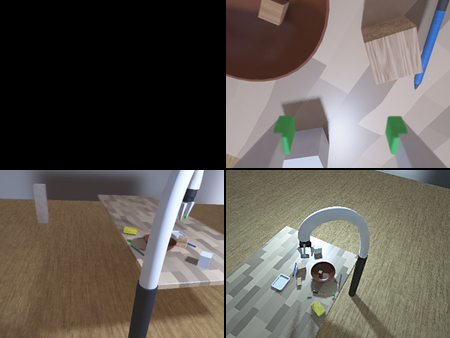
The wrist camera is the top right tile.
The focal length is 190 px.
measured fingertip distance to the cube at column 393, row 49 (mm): 142
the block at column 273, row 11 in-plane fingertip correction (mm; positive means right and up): -81, +35
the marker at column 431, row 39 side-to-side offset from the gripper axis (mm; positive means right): +125
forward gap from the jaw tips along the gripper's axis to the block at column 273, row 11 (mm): 160
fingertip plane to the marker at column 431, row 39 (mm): 174
